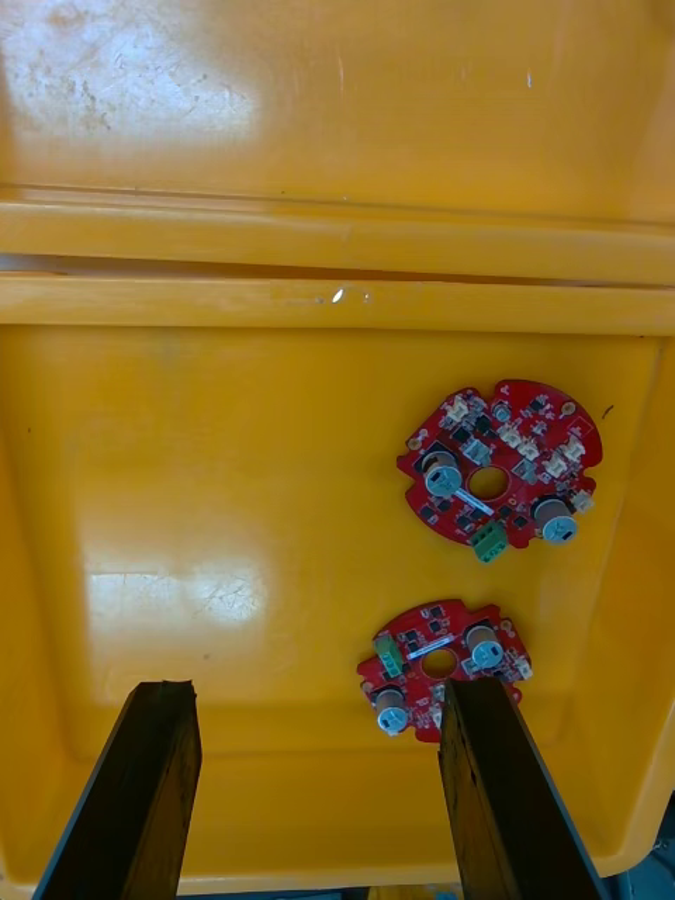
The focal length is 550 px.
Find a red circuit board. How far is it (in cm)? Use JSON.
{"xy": [418, 633], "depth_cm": 29.9}
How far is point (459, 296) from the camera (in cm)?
17.4
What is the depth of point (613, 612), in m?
0.29
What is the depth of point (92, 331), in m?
0.23
